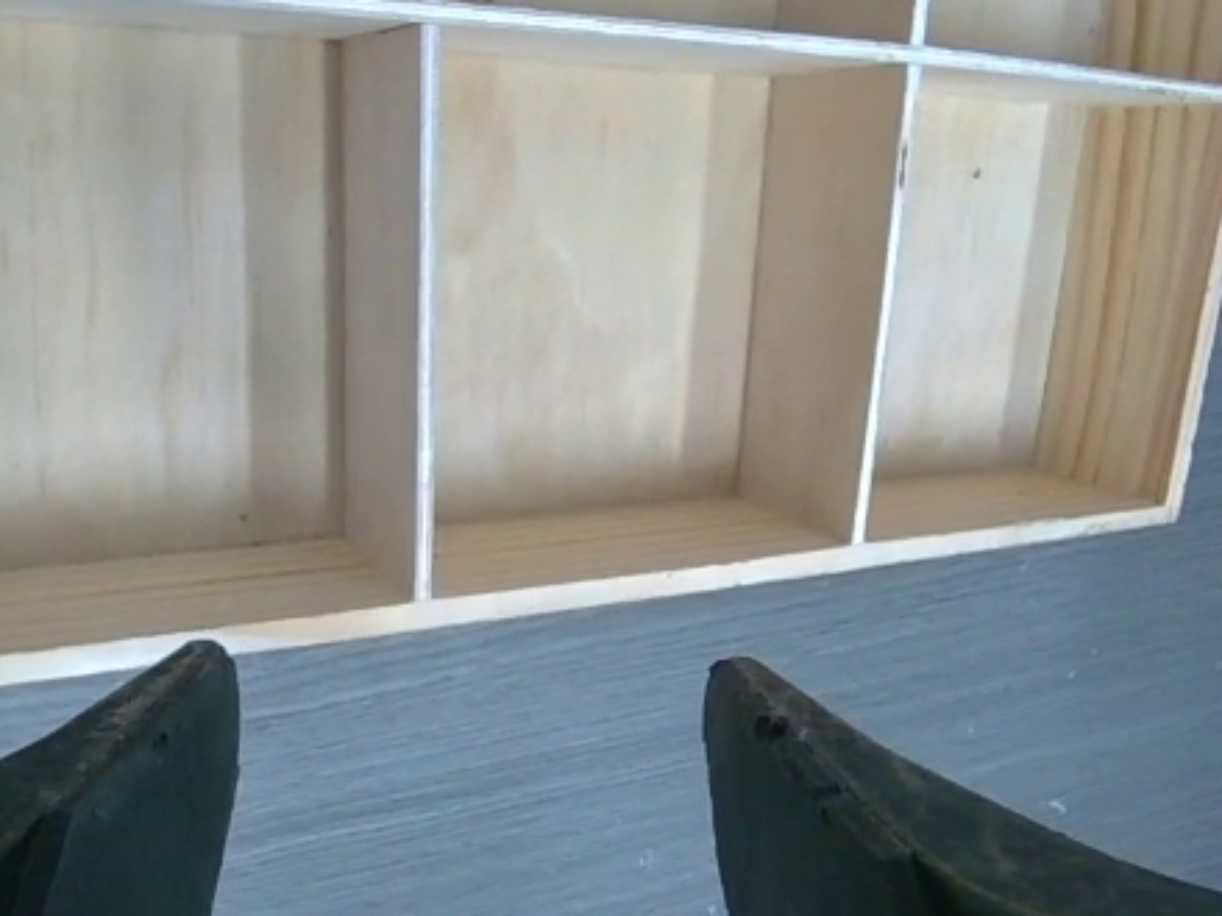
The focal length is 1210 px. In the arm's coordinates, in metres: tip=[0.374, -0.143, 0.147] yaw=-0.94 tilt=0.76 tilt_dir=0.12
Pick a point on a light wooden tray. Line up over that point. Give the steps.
Light wooden tray: pixel (32, 257)
Spot straight below the gripper: (229, 486)
Error right in the image ≈ -0.036 m
Error up in the image ≈ 0.049 m
Image right, in the arm's axes = (cos(yaw), sin(yaw)) = (cos(-0.94), sin(-0.94)) = (0.590, -0.808)
Image up, in the arm's axes = (-sin(yaw), cos(yaw)) = (0.808, 0.590)
Move = error right × image right + error up × image up = -0.036 × (0.590, -0.808) + 0.049 × (0.808, 0.590) = (0.018, 0.058) m
Goal = tip + move = (0.374, -0.143) + (0.018, 0.058) = (0.392, -0.085) m
Length of the move = √(0.018² + 0.058²) = 0.061 m
Lined up before the move (within 0.02 m)? 0.061 ≥ 0.02, so no
